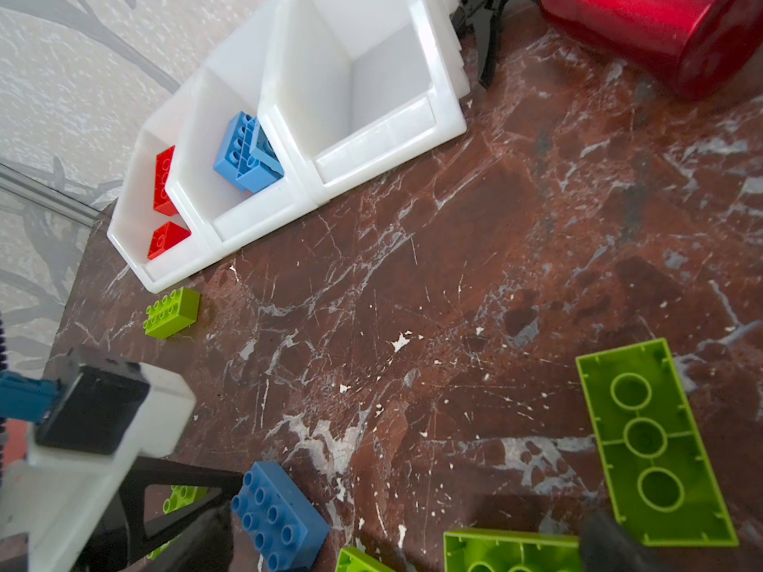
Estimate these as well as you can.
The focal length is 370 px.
Query: Of the green brick at column 668, row 504 and the blue lego at column 285, row 527, is the green brick at column 668, row 504 the one that isn't nearer the camera?
Result: No.
Query: Does the left half of the photo contain more or less of the green brick at column 668, row 504 than the right half?
Result: Less.
Query: A tool is carried from the green brick at column 668, row 504 straight over to the blue lego at column 285, row 527. Does it head right or left in the picture?
Result: Left.
Query: For a time-of-flight sensor at the lens, would the blue lego at column 285, row 527 or the green brick at column 668, row 504 return its echo earlier? Answer the blue lego at column 285, row 527 or the green brick at column 668, row 504.
Result: The green brick.
Query: Treating the image as a 2D array with row 0 at the bottom, is the green lego at column 173, row 312 in a lower-numbered row than the green brick at column 668, row 504?
Result: No.
